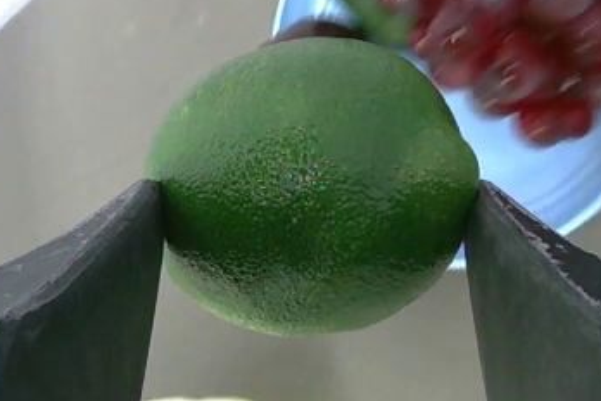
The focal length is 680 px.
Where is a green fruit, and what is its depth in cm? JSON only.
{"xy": [313, 142], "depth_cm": 12.9}
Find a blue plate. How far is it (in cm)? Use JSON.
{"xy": [596, 159], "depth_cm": 26.6}
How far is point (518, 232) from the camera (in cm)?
11.0
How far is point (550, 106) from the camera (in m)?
0.249
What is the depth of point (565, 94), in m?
0.244
